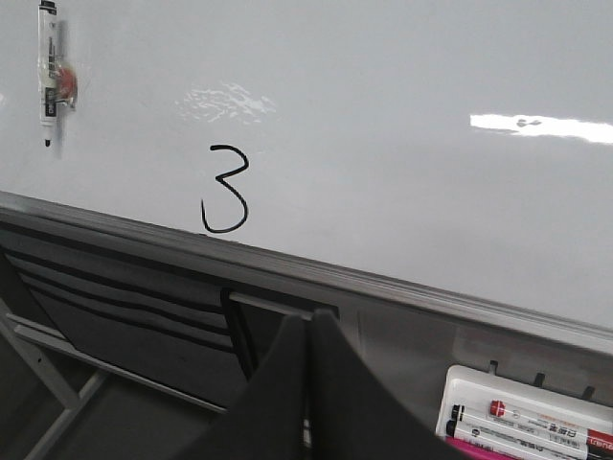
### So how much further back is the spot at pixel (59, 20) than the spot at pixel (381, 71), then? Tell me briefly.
by 4.6 in

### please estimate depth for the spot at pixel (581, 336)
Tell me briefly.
Maybe 12.7 in.

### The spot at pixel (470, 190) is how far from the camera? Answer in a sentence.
The depth is 13.3 in.

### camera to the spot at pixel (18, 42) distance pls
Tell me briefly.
19.3 in or so.

